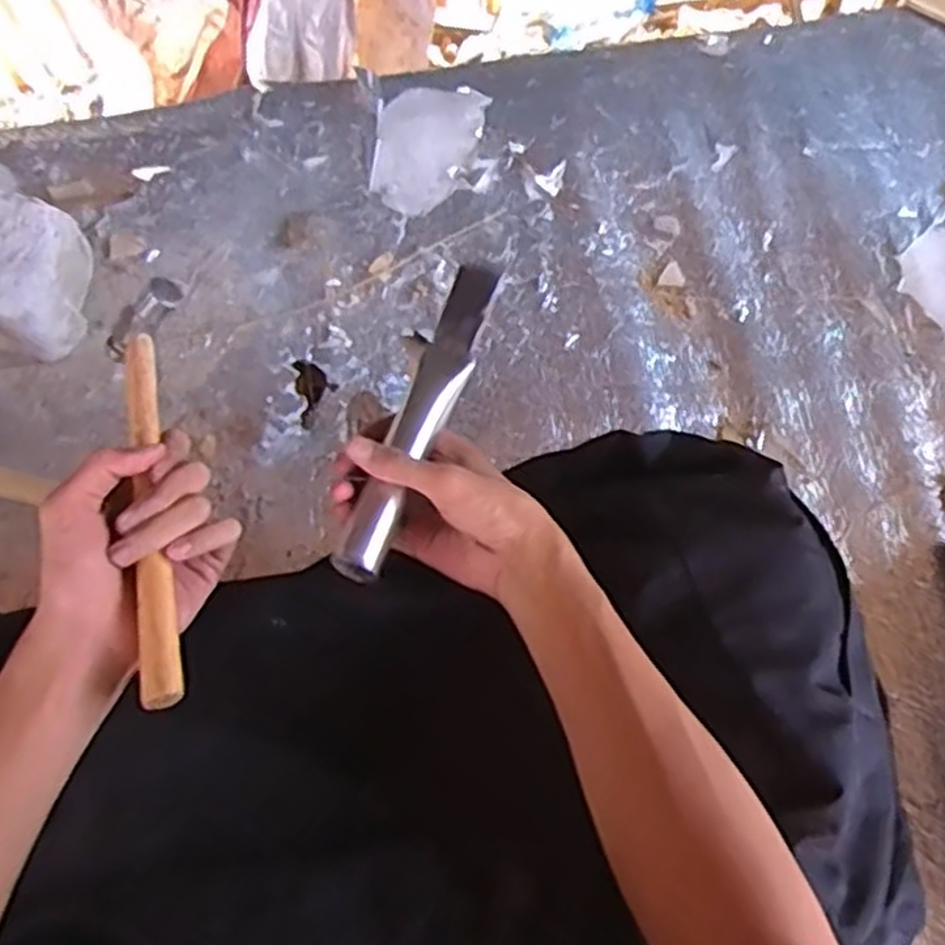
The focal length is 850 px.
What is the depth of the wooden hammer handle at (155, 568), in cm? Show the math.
Edge pixels: (131, 338), (162, 708)
Physical span ~ 22.1 cm
Apparent span = sqrt((162 - 131)**2 + (708 - 338)**2) = 371 px
Distance = focal length * physical span / apparent span = 850 * 22.1 / 371 = 50.6 cm
